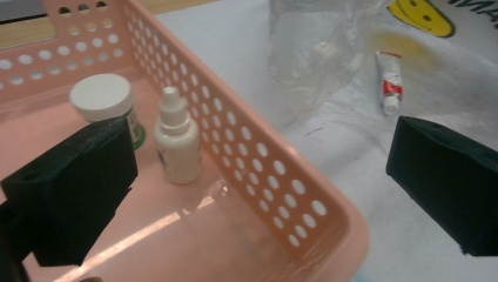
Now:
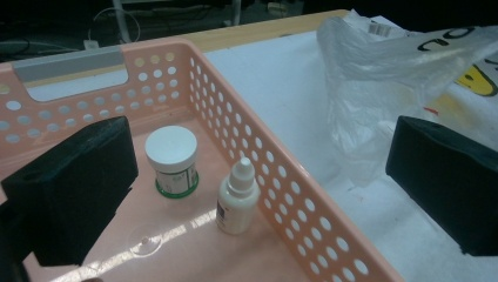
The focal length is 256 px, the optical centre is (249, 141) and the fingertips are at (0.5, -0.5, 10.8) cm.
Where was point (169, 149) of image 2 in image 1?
[98, 95]
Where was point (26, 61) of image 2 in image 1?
out of view
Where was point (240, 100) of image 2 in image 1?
[175, 41]
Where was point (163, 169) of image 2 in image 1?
[93, 117]
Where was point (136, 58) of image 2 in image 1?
[60, 7]
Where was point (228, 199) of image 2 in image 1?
[163, 139]
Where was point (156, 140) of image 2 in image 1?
[84, 88]
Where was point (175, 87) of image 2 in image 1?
[116, 43]
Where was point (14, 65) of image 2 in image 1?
out of view
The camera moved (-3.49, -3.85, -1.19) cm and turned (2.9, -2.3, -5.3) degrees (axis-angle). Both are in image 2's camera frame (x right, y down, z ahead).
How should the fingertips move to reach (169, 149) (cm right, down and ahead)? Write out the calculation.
Match in image 1: (98, 95)
Lens distortion: small
Corrected for the turn = (98, 95) rotated by (-2.9, 2.3, 5.3) degrees = (117, 96)
Disparity in y = 96 − 149 = -53 px
Pixels from centre = 96 − 141 = -45 px
Depth = (focal length × move down − pixels from centre × move ahead) ÷ disparity = (256 × (-3.85) − (-45) × (-1.19)) ÷ (-53) = (-985.6 − 53.55) ÷ (-53) = -1039.15 ÷ (-53) = 19.6 cm
Right of the camera = (x − centre x) × depth ÷ focal length = (169 − 249) × 19.6 ÷ 256 = -6.1 cm
Down from the camera = (y − centre y) × depth ÷ focal length = (149 − 141) × 19.6 ÷ 256 = 0.6 cm
Offset = (right, down, depth) − fingertips = (-6.1, 0.6, 19.6) − (0.5, -0.5, 10.8) = (-6.6, 1.1, 8.8) cm
Is that point where the fingertips would close? no
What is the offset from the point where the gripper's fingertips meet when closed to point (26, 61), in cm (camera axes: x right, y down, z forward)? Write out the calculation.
Match in image 1: out of view, so can't triangulate
Depth ≈ 20.3 cm
Right of the camera ≈ -17.9 cm
Down from the camera ≈ -6.4 cm
Offset = (right, down, depth) − fingertips = (-17.9, -6.4, 20.3) − (0.5, -0.5, 10.8) = (-18.4, -5.9, 9.5) cm
Is that point where the fingertips would close? no
